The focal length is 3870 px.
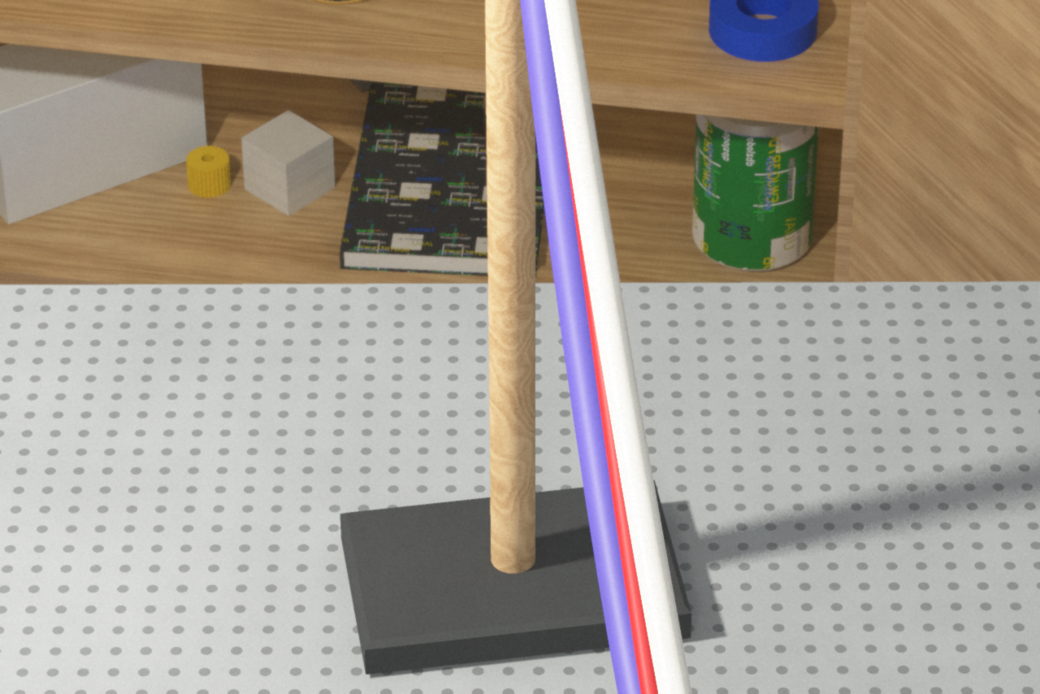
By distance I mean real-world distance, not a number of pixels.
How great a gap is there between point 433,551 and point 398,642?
43mm

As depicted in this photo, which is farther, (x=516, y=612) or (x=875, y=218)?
(x=875, y=218)

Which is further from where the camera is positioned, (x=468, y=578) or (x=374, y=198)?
(x=374, y=198)

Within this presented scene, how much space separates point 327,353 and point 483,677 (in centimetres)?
17.2

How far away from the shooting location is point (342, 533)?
1.282m

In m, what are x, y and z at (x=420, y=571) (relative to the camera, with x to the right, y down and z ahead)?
(-0.032, 0.073, 1.259)

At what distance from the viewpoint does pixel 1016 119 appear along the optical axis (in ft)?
6.637

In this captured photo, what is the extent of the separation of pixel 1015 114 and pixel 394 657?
867 mm

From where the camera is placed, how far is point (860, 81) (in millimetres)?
2162

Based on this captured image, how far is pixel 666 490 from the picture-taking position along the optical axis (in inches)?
51.65

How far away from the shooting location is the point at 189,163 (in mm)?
2412

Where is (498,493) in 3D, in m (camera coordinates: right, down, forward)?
(-0.007, 0.047, 1.238)

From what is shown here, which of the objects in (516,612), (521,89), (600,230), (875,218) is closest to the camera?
(600,230)

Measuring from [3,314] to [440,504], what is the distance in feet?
0.652

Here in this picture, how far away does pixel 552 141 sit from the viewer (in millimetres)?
1045

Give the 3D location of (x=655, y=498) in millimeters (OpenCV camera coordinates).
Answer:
(34, 38, 965)

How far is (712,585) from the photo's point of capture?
1276 mm

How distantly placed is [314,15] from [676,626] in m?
1.332

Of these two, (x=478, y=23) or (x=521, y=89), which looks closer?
(x=521, y=89)

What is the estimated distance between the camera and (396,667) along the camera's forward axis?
1.241 metres

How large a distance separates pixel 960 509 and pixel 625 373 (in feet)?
1.155

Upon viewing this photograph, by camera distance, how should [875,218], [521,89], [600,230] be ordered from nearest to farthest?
[600,230], [521,89], [875,218]

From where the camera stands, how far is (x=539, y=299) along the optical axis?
1.391 meters
